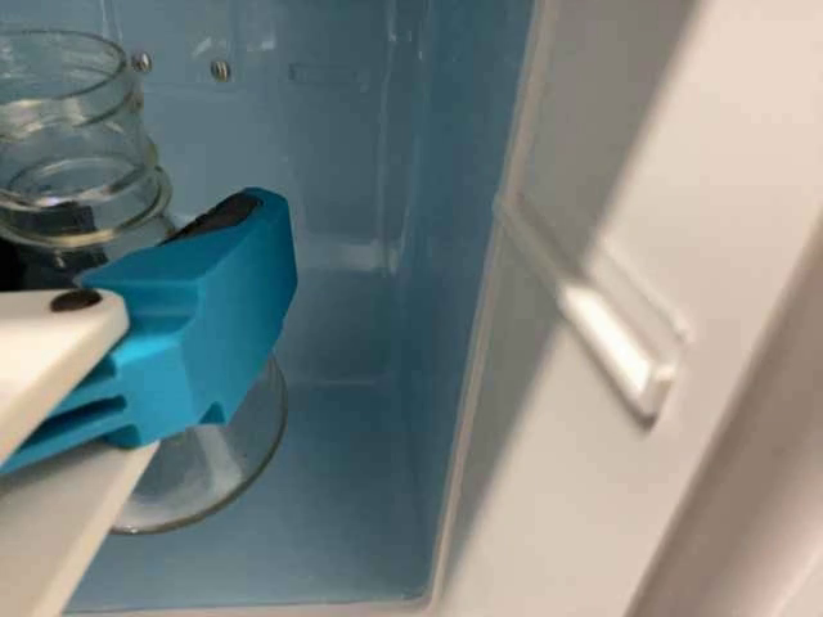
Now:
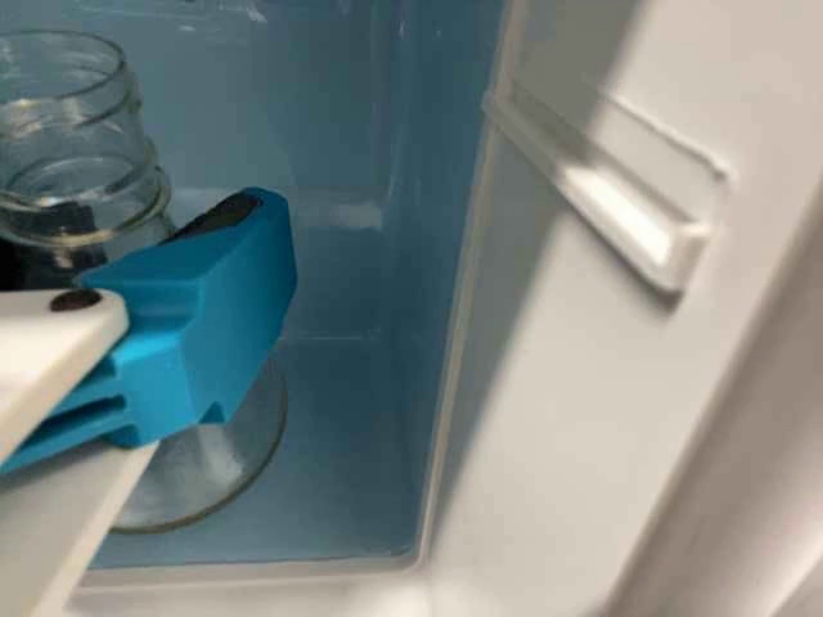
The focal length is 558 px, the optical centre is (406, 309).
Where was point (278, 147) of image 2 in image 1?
[302, 207]
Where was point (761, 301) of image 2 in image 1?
[712, 438]
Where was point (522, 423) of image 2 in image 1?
[527, 495]
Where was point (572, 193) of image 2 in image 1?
[569, 309]
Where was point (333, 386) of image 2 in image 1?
[347, 429]
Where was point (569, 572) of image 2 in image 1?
out of view
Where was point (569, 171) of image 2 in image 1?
[567, 288]
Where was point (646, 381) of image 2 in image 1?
[628, 483]
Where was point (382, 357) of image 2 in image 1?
[394, 402]
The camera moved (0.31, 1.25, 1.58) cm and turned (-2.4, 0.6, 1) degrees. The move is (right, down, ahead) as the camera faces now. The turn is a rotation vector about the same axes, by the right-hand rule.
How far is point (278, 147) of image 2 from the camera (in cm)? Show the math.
In image 1: (302, 207)
Lens distortion: small
Without the rotation = (302, 207) rotated by (2.4, -0.6, -1) degrees = (293, 184)
Shift in y = 184 − 147 = 37 px
Pixels from centre = 184 − 309 = -125 px
Depth = (focal length × move down − pixels from centre × move ahead) / shift = (558 × 1.25 − (-125) × 1.58) / 37 = (697.5 − (-197.5)) / 37 = 895 / 37 = 24.2 cm
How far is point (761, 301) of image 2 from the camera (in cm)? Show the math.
In image 1: (712, 438)
Lens distortion: small
Without the rotation = (712, 438) rotated by (2.4, -0.6, -1) degrees = (704, 408)
Shift in y = 408 − 301 = 107 px
Pixels from centre = 408 − 309 = 99 px
Depth = (focal length × move down − pixels from centre × move ahead) / shift = (558 × 1.25 − 99 × 1.58) / 107 = (697.5 − 156.42) / 107 = 541.08 / 107 = 5.1 cm
